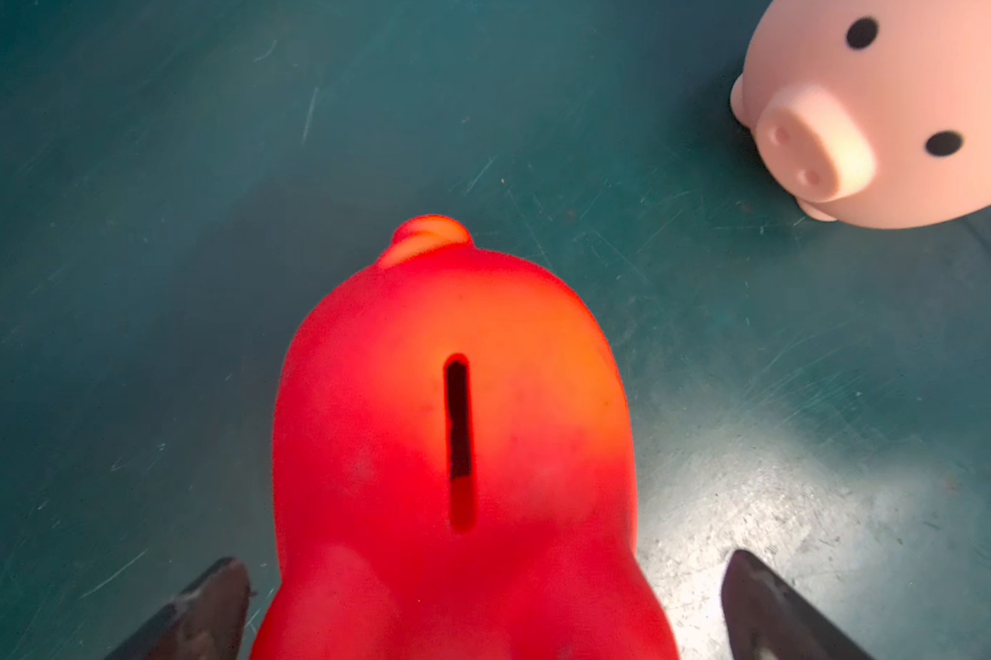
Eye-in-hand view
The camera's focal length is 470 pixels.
### What's the approach-axis offset to the pale pink piggy bank from the fingertips, in centimetres?
7.5 centimetres along the approach axis.

### wrist cam says up or down from the gripper axis for the pale pink piggy bank?
Shift up, then it points at the pale pink piggy bank.

### Is the pale pink piggy bank left or right of the gripper, and by how much, in centimetres?
My estimate is 12.5 centimetres right.

